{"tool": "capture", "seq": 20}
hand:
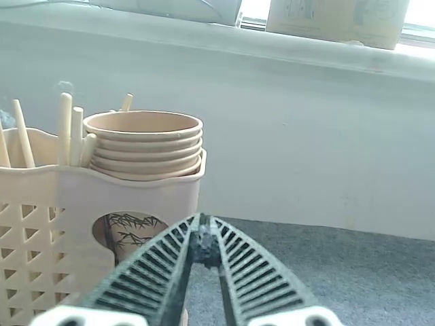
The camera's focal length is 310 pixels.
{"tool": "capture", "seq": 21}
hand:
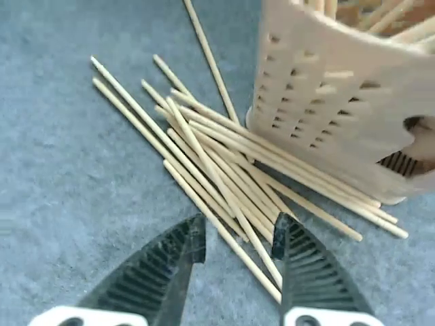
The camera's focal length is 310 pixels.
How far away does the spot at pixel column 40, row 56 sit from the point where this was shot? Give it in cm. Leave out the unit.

28.3

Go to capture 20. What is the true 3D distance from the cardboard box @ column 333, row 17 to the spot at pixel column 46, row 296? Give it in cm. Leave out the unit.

43.4

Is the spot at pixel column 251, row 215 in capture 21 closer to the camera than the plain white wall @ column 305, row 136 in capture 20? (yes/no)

Yes

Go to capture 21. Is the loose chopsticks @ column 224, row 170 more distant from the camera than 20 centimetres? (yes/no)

Yes

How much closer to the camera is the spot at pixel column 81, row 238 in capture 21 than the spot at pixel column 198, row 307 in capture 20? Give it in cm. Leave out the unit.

5.7

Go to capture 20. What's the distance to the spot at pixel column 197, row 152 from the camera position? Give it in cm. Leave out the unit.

19.2

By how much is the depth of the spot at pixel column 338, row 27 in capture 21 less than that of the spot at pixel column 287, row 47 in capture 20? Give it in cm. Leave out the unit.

28.3

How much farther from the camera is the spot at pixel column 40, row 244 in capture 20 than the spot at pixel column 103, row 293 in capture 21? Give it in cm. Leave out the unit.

10.3

